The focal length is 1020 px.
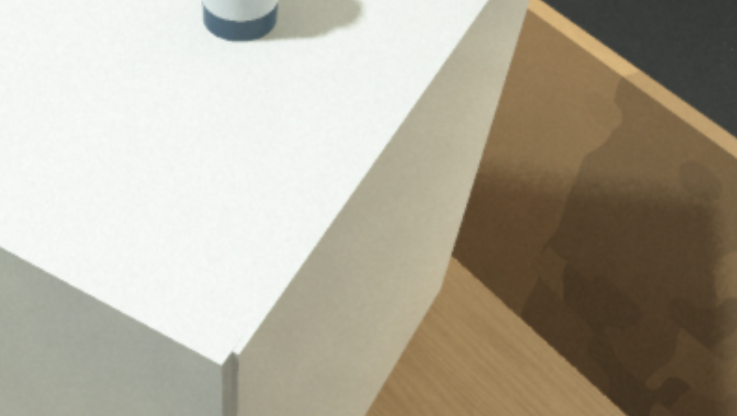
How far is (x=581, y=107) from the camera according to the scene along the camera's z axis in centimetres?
112.4

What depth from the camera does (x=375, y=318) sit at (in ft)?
2.417

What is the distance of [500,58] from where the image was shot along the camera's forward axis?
2.424 ft

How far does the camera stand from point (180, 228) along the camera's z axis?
48.0 centimetres

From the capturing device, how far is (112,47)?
55.2 centimetres

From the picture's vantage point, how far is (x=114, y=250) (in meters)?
0.467

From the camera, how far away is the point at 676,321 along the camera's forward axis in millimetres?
1172
